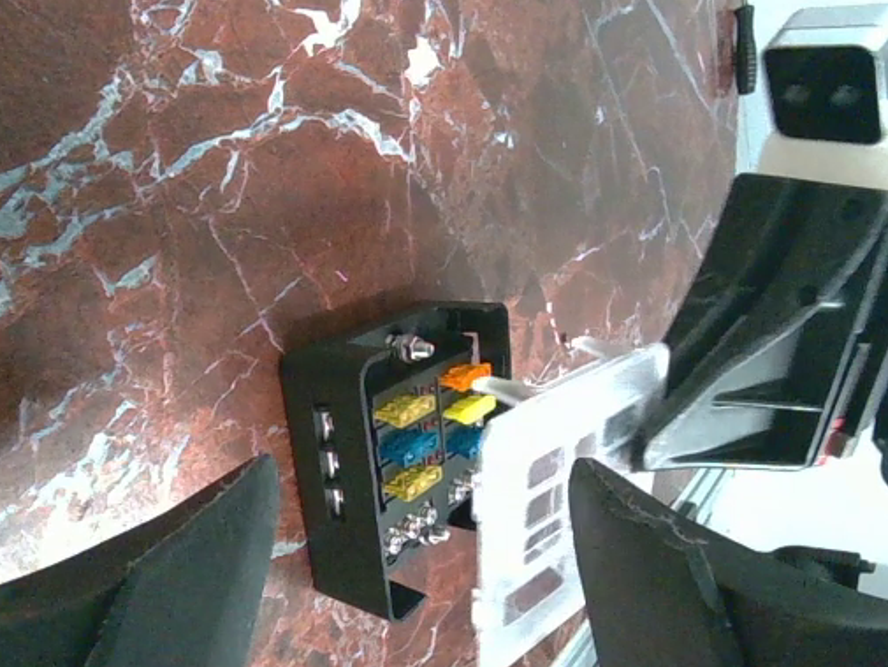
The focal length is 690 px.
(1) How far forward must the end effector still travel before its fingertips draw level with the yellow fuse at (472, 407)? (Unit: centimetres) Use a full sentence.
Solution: Ignoring sideways offset, the yellow fuse at (472, 407) is ahead of the fingertips along the approach axis by 6.4 cm.
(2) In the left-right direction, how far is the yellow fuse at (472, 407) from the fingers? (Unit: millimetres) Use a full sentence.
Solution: In the left-right direction, the yellow fuse at (472, 407) is displaced from the claw by 22 mm right.
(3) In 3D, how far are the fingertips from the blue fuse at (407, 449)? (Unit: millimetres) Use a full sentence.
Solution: Right now, the blue fuse at (407, 449) is 63 mm from the gripper tips.
